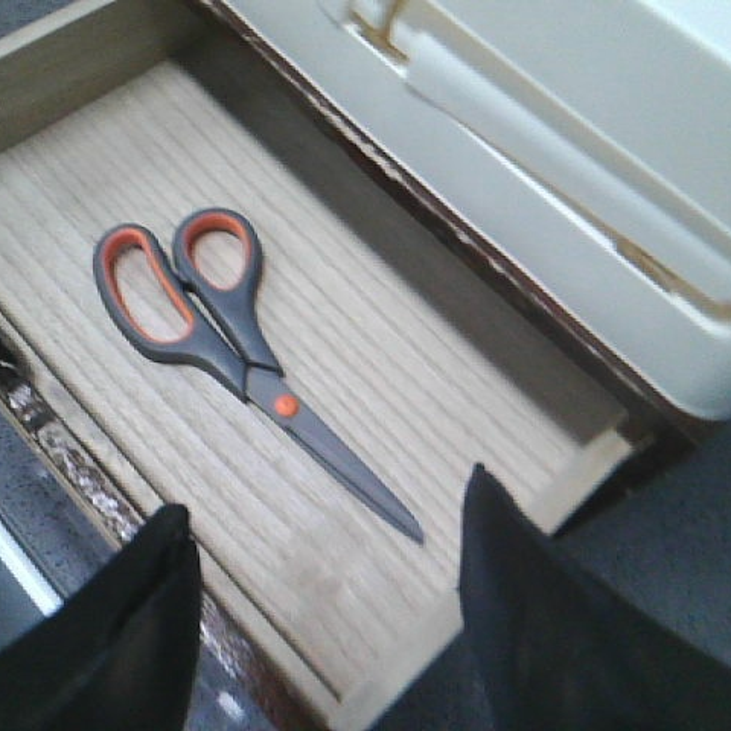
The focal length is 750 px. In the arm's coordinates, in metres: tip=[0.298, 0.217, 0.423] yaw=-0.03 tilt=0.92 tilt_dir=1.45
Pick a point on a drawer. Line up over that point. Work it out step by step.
Drawer: pixel (127, 110)
Going straight down, the gripper lands at: (294, 677)
Offset right in the image ≈ -0.083 m
Offset up in the image ≈ 0.268 m
Image right, in the arm's axes = (cos(yaw), sin(yaw)) = (cos(-0.03), sin(-0.03)) = (1.000, -0.030)
Image up, in the arm's axes = (-sin(yaw), cos(yaw)) = (0.030, 1.000)
Move = offset right × image right + offset up × image up = -0.083 × (1.000, -0.030) + 0.268 × (0.030, 1.000) = (-0.075, 0.270) m
New position = tip + move = (0.298, 0.217) + (-0.075, 0.270) = (0.223, 0.487) m
Length of the move = √((-0.075)² + 0.270²) = 0.280 m
Lined up before the move (within 0.02 m)? 0.280 ≥ 0.02, so no
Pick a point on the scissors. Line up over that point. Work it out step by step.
Scissors: pixel (235, 354)
Going straight down, the gripper lands at: (294, 677)
Offset right in the image ≈ -0.023 m
Offset up in the image ≈ 0.133 m
Image right, in the arm's axes = (cos(yaw), sin(yaw)) = (cos(-0.03), sin(-0.03)) = (1.000, -0.030)
Image up, in the arm's axes = (-sin(yaw), cos(yaw)) = (0.030, 1.000)
Move = offset right × image right + offset up × image up = -0.023 × (1.000, -0.030) + 0.133 × (0.030, 1.000) = (-0.019, 0.134) m
New position = tip + move = (0.298, 0.217) + (-0.019, 0.134) = (0.279, 0.351) m
Length of the move = √((-0.019)² + 0.134²) = 0.135 m
Lined up before the move (within 0.02 m)? 0.135 ≥ 0.02, so no
